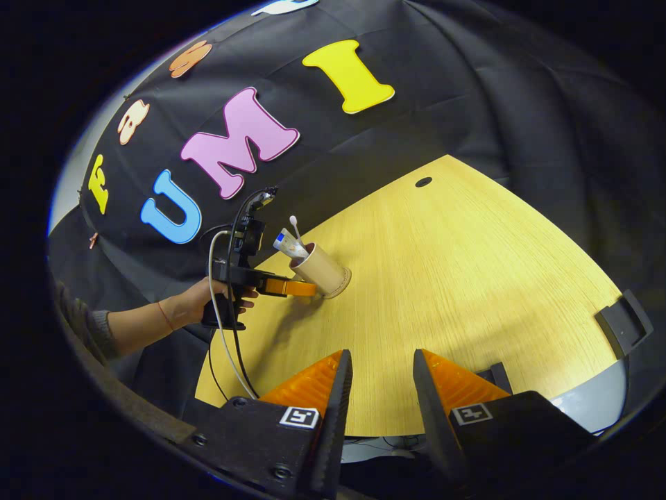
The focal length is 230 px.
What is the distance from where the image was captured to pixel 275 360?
411mm

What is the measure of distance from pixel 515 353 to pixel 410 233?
0.326 metres

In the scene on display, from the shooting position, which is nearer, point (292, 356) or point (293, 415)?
point (293, 415)

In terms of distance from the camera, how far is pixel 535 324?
144 millimetres

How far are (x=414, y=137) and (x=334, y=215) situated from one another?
1.367ft

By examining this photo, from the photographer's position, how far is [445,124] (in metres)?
0.522

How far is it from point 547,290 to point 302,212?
0.761 metres

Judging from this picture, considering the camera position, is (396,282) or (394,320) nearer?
(394,320)

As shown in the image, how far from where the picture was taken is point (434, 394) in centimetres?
7.8

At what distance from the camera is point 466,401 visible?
0.065 metres

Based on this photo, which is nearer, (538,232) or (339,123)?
(538,232)

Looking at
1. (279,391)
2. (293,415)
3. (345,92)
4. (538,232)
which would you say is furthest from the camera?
(345,92)

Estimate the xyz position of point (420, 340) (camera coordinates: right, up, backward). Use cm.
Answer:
(10.5, -12.9, -24.2)

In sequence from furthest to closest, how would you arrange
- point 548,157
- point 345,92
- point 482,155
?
1. point 482,155
2. point 345,92
3. point 548,157

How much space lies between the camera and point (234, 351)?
22.18 inches

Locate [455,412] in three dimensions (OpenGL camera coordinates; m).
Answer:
(0.043, -0.073, -0.055)

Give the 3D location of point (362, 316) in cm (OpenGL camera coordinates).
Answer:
(4.6, -12.3, -34.9)

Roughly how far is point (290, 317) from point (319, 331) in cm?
13.2

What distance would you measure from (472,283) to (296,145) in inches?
24.84

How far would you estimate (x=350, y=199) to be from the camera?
76.3cm

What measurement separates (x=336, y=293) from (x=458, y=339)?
0.269 metres

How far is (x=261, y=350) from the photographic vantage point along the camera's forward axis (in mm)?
472

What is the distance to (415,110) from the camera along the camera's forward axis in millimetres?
508
